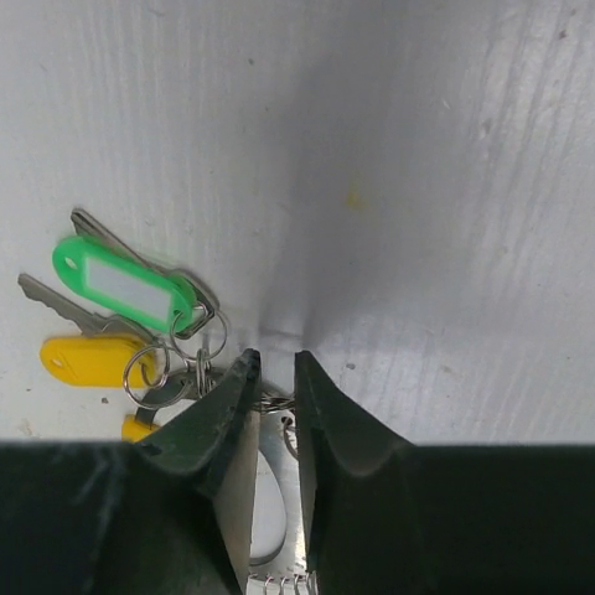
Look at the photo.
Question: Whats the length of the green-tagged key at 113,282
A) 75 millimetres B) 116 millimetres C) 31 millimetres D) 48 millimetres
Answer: D)

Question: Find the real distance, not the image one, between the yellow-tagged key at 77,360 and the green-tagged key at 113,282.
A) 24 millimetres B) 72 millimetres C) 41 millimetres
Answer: C)

